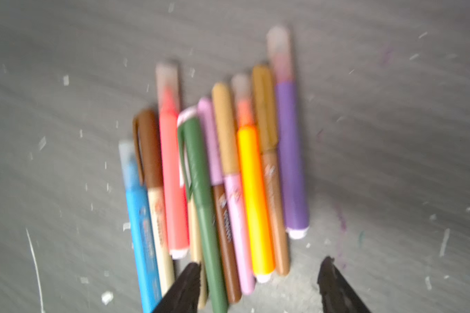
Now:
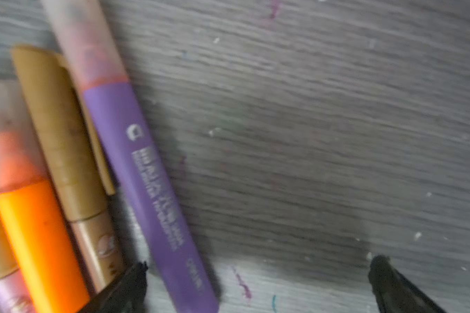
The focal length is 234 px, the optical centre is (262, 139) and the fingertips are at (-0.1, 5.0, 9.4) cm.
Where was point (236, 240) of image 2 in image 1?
[343, 187]
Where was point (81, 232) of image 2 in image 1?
[264, 159]
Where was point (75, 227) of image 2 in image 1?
[262, 156]
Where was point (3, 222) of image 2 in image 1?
[239, 144]
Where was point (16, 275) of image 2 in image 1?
[238, 175]
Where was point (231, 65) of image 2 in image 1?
[357, 85]
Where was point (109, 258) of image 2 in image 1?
[274, 178]
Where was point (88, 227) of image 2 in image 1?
[267, 158]
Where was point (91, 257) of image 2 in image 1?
[266, 175]
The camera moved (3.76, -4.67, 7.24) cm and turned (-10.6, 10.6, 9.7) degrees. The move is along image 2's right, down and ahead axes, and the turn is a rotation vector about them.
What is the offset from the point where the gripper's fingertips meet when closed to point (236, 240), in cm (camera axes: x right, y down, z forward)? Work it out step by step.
Same point in image 1: (343, 187)
Lens distortion: small
With the camera's turn undone = (343, 187) rotated by (10.6, -10.6, -9.7) degrees = (299, 132)
Shift in y = 132 - 240 = -108 px
Pixels from centre = 132 - 139 = -7 px
Depth = (focal length * move down - pixels from centre * move ahead) / shift = (234 * (-4.67) - (-7) * 7.24) / (-108) = (-1092.78 - (-50.68)) / (-108) = -1042.1 / (-108) = 9.6 cm
Right of the camera ~ -1.1 cm
Down from the camera ~ 3.9 cm
Offset = (right, down, depth) - fingertips = (-1.1, 3.9, 9.6) - (-0.1, 5.0, 9.4) = (-1.0, -1.1, 0.2) cm
Would the fingertips close on that exact spot? maybe
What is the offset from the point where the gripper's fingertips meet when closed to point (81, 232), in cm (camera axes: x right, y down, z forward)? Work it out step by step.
Same point in image 1: (264, 159)
Lens distortion: small
With the camera's turn undone = (264, 159) rotated by (10.6, -10.6, -9.7) degrees = (220, 119)
Shift in x = 220 - 81 = 139 px
Pixels from centre = 220 - 262 = -42 px
Depth = (focal length * move right - pixels from centre * move ahead) / shift = (234 * 3.76 - (-42) * 7.24) / 139 = (879.84 - (-304.08)) / 139 = 1183.92 / 139 = 8.5 cm
Right of the camera ~ -6.5 cm
Down from the camera ~ 3.1 cm
Offset = (right, down, depth) - fingertips = (-6.5, 3.1, 8.5) - (-0.1, 5.0, 9.4) = (-6.4, -1.9, -0.9) cm
Would the fingertips close on that exact spot? no
